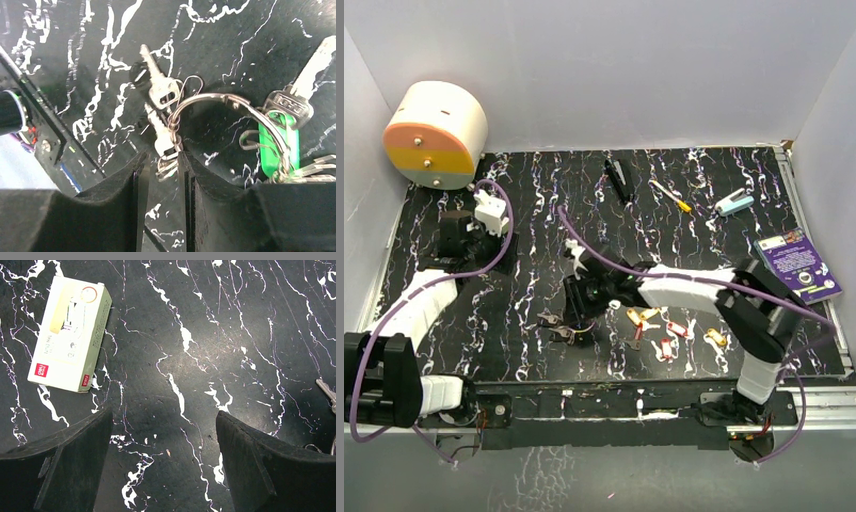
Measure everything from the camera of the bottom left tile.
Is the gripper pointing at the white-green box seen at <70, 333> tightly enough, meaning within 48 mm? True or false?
false
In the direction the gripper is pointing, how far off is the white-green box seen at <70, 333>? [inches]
3.6 in along the approach axis.
